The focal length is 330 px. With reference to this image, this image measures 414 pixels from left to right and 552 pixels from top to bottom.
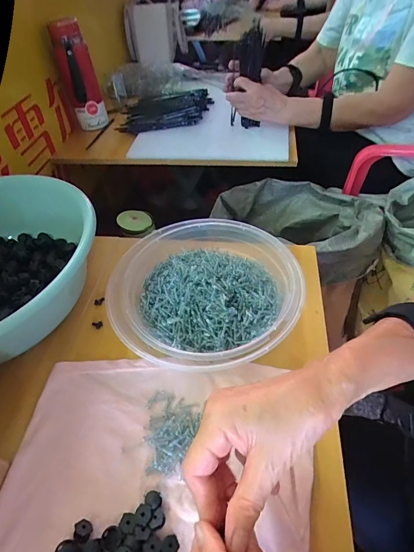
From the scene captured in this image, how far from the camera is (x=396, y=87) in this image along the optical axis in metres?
0.644

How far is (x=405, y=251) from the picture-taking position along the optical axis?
69.1cm

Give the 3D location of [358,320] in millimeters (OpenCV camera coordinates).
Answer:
(391, 114, 843)

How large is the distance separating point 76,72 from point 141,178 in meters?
0.515

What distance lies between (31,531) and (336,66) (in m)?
1.016

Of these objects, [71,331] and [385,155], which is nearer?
[71,331]

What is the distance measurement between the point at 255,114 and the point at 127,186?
0.689m

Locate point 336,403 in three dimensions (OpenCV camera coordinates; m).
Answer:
(0.085, 0.084, 0.216)

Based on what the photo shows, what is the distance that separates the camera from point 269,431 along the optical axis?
21.1 cm

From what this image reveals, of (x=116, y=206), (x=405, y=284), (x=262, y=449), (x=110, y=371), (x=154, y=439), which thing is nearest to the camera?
(x=262, y=449)

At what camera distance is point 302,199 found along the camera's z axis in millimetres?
826

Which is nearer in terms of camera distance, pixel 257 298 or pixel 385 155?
pixel 257 298

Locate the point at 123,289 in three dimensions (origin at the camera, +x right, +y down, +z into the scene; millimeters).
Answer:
(-99, 16, 387)

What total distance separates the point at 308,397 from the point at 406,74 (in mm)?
710

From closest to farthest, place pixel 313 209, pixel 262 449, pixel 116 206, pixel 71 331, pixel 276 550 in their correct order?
pixel 262 449
pixel 276 550
pixel 71 331
pixel 313 209
pixel 116 206

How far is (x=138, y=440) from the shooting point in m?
0.308

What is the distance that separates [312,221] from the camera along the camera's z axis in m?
0.819

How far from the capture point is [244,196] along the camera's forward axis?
2.658ft

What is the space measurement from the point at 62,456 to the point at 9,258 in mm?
273

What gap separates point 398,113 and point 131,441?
2.639ft

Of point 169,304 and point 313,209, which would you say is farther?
point 313,209

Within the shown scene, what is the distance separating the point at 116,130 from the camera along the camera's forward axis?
0.841 metres

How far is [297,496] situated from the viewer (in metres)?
0.268
